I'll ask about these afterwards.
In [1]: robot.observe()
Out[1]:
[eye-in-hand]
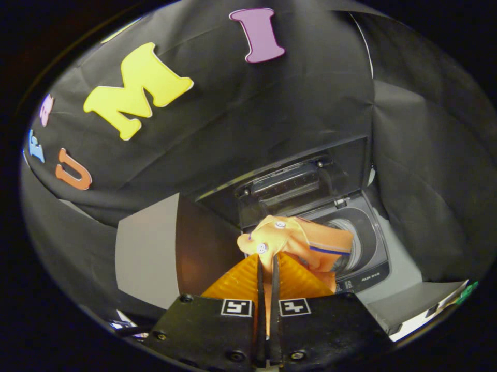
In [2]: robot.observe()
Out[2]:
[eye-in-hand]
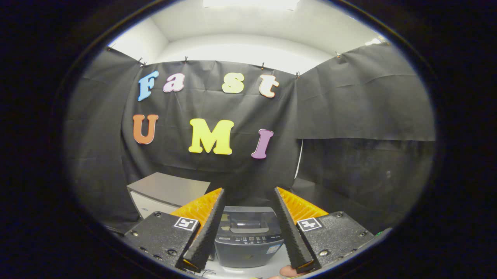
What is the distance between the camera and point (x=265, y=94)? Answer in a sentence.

From the lens, point (x=265, y=94) is about 0.418 m away.

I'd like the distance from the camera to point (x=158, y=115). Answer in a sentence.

The estimated depth of point (x=158, y=115) from the camera is 0.335 m.

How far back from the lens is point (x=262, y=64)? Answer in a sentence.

Seen from the camera, point (x=262, y=64) lies at a depth of 0.401 m.

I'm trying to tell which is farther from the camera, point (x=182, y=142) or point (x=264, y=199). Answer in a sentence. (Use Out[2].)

Between point (x=182, y=142) and point (x=264, y=199), the more distant from the lens is point (x=264, y=199).

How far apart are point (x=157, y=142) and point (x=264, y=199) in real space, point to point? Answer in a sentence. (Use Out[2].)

The direct distance between point (x=157, y=142) and point (x=264, y=199) works out to 0.492 m.

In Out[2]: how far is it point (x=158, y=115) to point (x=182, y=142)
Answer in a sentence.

The straight-line distance between point (x=158, y=115) and point (x=182, y=142) is 0.146 m.

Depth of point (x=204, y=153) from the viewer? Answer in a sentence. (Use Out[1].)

The distance between the camera and point (x=204, y=153) comes out to 0.669 m.

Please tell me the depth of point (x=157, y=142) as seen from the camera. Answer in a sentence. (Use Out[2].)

The image puts point (x=157, y=142) at a depth of 0.348 m.

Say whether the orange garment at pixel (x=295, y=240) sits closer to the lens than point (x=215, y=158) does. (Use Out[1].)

Yes.

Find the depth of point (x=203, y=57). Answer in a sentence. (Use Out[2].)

The distance from the camera to point (x=203, y=57) is 0.345 m.

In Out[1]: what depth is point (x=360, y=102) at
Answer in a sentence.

Looking through the camera, point (x=360, y=102) is about 0.469 m away.

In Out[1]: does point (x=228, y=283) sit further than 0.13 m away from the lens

No.

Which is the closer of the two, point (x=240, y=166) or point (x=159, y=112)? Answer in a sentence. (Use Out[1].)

From the camera's viewpoint, the closer of point (x=240, y=166) and point (x=159, y=112) is point (x=159, y=112).

